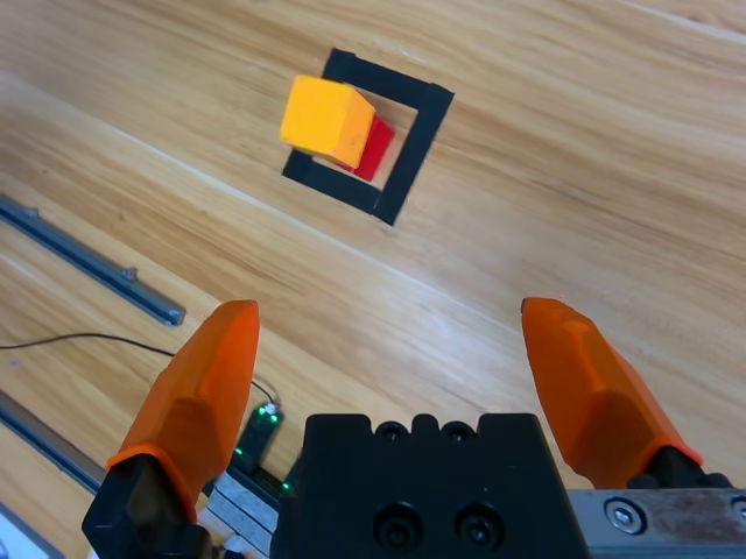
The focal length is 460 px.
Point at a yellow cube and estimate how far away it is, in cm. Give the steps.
Position in the image: (328, 117)
Edges: (285, 106), (368, 133)
Span in pixels = sqrt((368 - 285)**2 + (133 - 106)**2) = 87 px
Real span ~ 5.3 cm
Distance from the camera = focal length * real span / span in pixels = 460 * 5.3 / 87 = 28.0 cm
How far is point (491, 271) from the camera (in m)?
0.32
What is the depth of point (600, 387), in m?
0.10
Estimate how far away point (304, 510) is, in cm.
6.7
